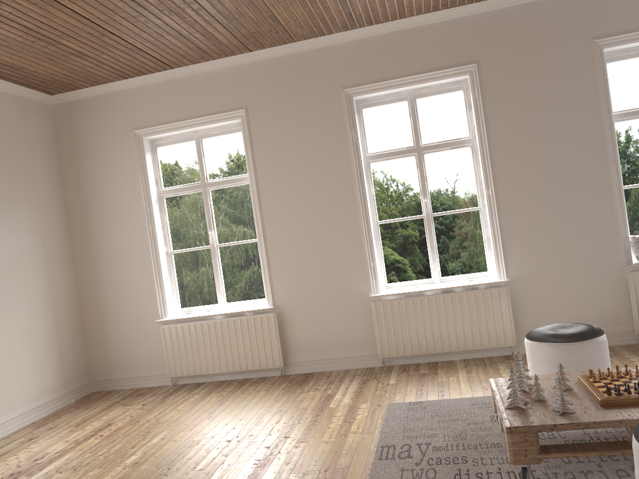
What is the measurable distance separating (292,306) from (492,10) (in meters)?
3.22

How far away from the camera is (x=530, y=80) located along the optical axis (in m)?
4.80

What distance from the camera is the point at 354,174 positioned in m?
5.13

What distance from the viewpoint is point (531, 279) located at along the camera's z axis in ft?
15.9

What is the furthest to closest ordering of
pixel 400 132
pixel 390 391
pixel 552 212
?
pixel 400 132 → pixel 552 212 → pixel 390 391

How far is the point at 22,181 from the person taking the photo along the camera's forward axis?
5.21 metres

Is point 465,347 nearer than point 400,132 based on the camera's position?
Yes

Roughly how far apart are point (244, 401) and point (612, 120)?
3911mm

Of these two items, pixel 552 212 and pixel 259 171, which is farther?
pixel 259 171

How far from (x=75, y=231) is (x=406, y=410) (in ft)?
12.8

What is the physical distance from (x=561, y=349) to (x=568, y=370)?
0.14 metres

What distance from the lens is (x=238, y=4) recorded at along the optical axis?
13.6 ft

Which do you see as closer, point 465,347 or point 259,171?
point 465,347

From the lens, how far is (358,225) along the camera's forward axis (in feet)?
16.9

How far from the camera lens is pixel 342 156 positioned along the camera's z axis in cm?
516

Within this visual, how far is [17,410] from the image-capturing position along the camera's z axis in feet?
15.7

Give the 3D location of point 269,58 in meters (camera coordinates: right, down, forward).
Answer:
(-0.47, -1.72, 5.27)

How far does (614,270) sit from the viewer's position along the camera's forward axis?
15.5 ft

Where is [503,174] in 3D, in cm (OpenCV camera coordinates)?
(162, -57, 487)

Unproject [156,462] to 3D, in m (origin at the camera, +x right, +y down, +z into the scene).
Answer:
(-1.04, 1.42, 3.52)

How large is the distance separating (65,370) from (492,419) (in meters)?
4.09

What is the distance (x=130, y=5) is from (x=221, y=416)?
3.11 m

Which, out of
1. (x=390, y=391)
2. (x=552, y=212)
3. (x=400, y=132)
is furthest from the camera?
(x=400, y=132)
